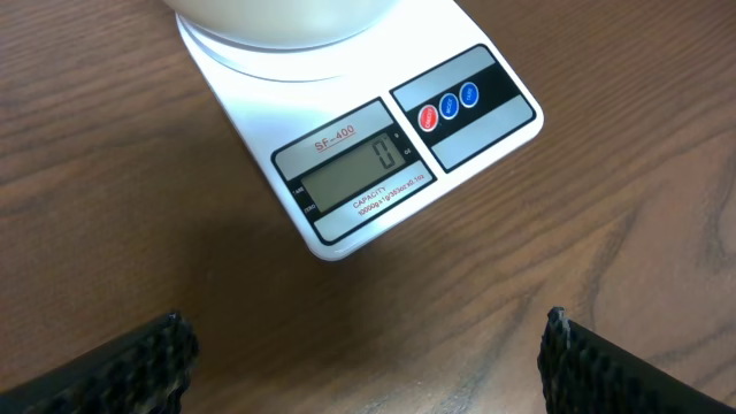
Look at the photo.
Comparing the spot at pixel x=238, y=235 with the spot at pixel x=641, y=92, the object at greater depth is the spot at pixel x=641, y=92.
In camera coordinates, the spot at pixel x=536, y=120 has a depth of 21.0 centimeters.
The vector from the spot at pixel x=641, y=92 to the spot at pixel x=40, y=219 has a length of 35.8 centimeters.
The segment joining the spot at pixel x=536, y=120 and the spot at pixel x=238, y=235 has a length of 17.5 centimeters.
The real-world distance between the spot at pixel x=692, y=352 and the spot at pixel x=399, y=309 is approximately 14.8 centimeters.
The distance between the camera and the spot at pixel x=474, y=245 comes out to 19.8 centimeters.
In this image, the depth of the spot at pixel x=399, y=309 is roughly 18.5 centimeters.
